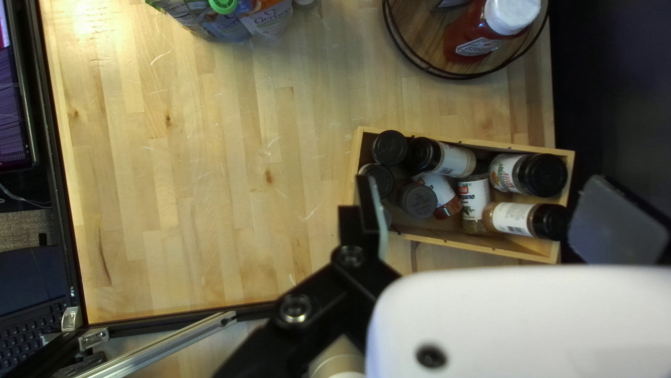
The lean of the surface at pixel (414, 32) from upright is 89 deg.
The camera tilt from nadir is 7 deg.
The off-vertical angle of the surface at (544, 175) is 88 deg.
